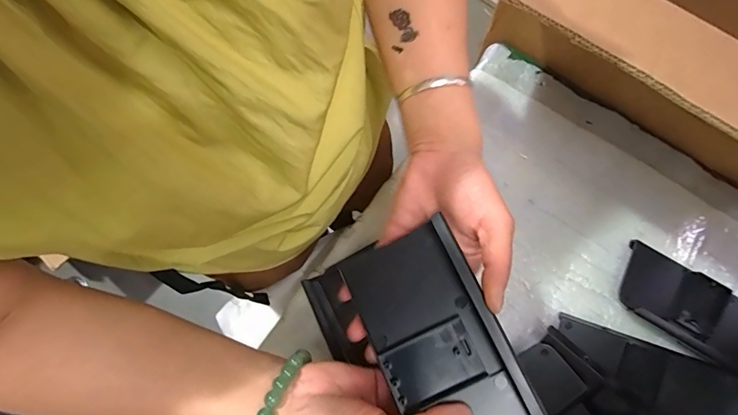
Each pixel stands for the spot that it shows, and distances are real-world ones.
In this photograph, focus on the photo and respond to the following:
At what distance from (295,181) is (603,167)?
40.2 cm

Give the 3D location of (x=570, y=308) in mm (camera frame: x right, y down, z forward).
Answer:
(219, 109, 433)

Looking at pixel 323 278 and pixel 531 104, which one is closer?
pixel 323 278

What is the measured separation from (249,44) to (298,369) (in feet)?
0.625

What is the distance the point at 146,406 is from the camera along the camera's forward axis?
25.0 cm

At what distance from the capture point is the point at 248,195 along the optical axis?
0.217 metres

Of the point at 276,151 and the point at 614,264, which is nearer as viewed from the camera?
the point at 276,151

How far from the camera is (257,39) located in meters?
0.166

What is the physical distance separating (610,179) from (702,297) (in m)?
0.155

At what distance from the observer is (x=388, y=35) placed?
11.78 inches

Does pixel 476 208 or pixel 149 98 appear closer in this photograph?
pixel 149 98

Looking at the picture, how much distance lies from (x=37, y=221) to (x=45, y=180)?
0.73 inches

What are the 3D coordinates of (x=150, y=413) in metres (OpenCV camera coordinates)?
(-0.127, 0.120, 0.250)

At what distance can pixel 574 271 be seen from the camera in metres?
0.446

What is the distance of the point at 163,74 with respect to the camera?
15.5 centimetres

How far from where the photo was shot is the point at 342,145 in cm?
30.1

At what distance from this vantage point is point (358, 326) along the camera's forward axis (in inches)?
11.11

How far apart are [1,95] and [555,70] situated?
53.0 centimetres

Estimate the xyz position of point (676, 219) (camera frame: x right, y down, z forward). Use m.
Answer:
(0.354, 0.013, 0.456)

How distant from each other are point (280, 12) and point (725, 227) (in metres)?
0.543

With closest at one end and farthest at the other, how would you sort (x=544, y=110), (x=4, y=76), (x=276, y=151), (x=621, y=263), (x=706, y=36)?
1. (x=4, y=76)
2. (x=276, y=151)
3. (x=706, y=36)
4. (x=621, y=263)
5. (x=544, y=110)

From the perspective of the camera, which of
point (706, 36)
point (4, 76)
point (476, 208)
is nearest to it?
point (4, 76)

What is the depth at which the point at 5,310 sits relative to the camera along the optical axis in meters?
0.268
